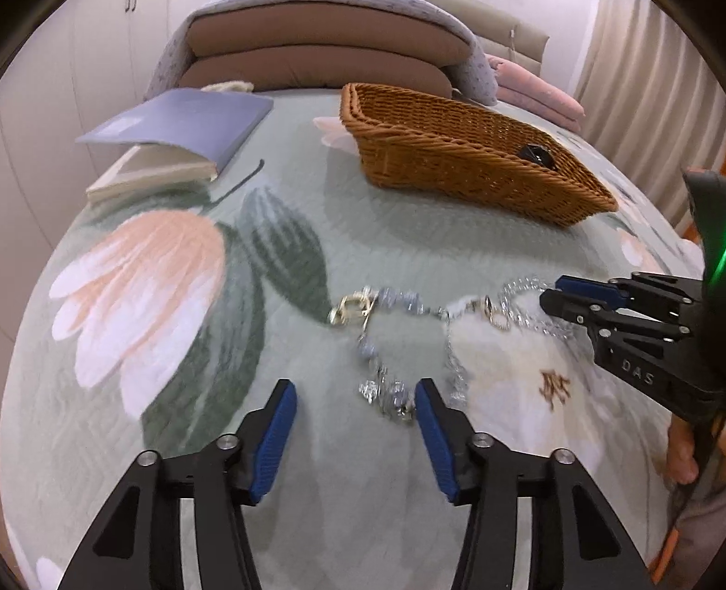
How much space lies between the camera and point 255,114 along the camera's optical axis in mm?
307

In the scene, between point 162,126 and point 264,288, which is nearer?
point 264,288

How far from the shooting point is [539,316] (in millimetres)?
167

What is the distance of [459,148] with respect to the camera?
0.169m

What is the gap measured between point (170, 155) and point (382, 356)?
27.8cm

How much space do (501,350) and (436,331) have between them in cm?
4.0

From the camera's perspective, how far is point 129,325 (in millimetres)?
124

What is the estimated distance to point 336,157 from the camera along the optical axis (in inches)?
10.26

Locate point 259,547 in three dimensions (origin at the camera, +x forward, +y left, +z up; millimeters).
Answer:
(74, 41, -99)

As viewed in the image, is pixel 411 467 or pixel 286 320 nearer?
pixel 411 467

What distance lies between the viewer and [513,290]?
0.178 metres

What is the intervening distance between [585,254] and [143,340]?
376 millimetres

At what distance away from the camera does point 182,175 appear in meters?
0.210

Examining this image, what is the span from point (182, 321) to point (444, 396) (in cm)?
14.0

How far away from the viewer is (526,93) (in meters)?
0.940

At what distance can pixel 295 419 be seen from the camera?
11.2cm

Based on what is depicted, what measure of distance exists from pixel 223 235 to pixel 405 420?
15.9 centimetres

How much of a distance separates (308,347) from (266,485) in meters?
0.074

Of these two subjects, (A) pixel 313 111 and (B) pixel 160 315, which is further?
(A) pixel 313 111

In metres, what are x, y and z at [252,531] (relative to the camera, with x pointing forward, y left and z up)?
(0.078, 0.044, -0.093)

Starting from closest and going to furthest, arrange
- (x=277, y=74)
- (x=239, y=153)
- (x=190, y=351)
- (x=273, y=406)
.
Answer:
(x=273, y=406), (x=190, y=351), (x=239, y=153), (x=277, y=74)

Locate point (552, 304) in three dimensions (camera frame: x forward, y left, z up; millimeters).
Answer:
(162, -127, -4)

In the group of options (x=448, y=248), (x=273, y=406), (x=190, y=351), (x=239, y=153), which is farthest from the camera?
(x=239, y=153)
